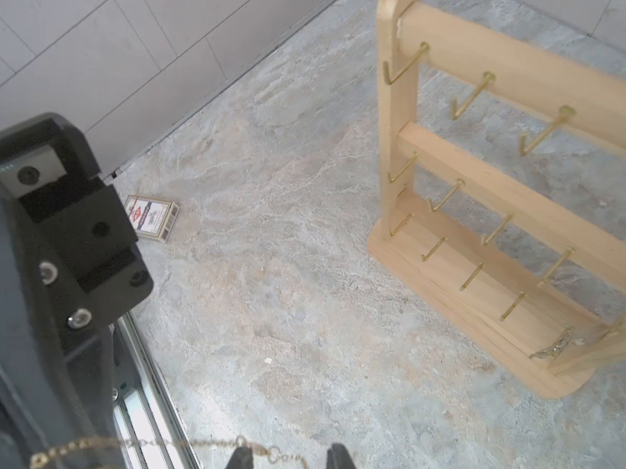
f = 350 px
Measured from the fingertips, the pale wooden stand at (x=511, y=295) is 30 centimeters away.
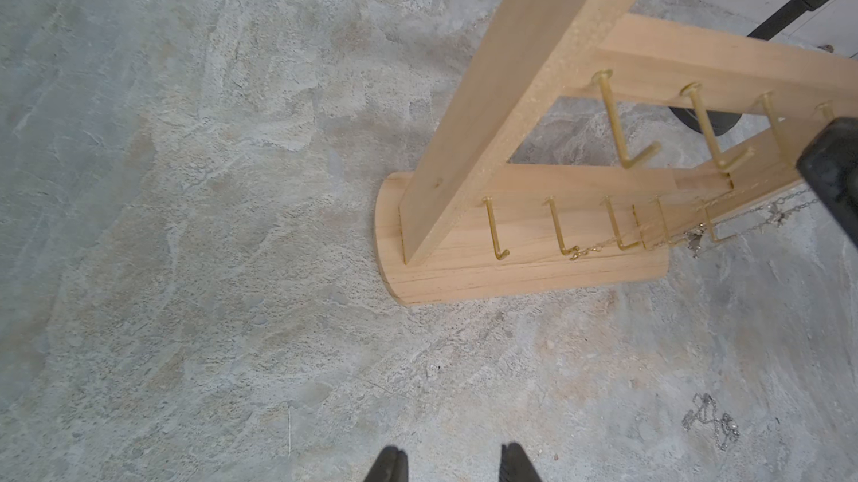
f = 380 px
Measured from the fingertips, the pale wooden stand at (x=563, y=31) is 10 centimeters away.
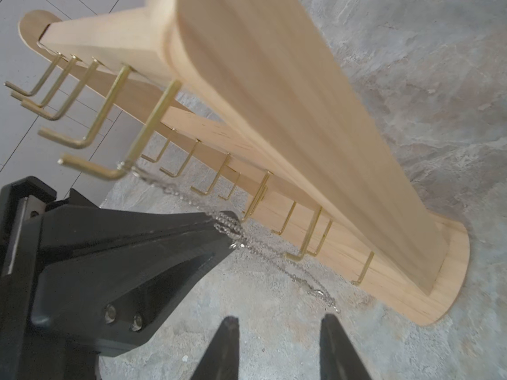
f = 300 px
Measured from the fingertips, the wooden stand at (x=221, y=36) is 8 centimeters away.
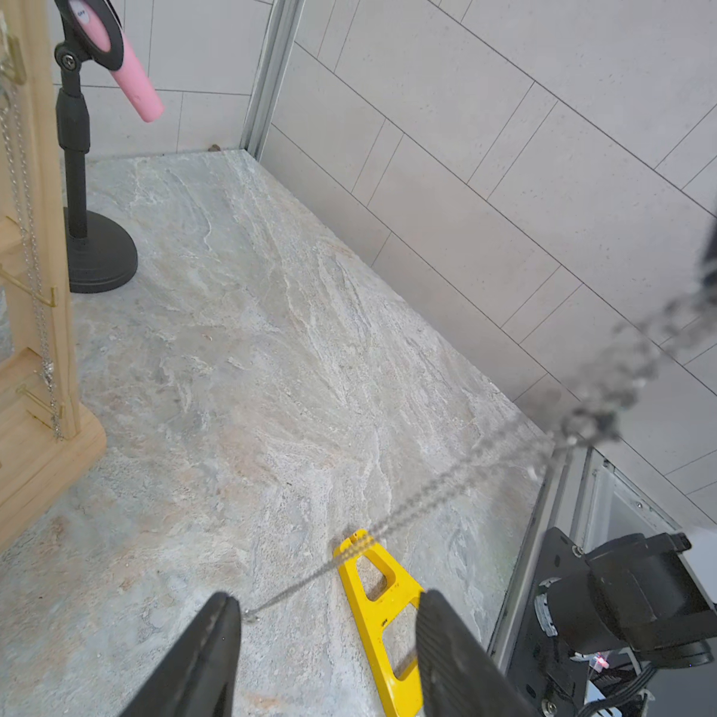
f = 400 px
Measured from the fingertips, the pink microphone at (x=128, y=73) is 38 centimeters away.
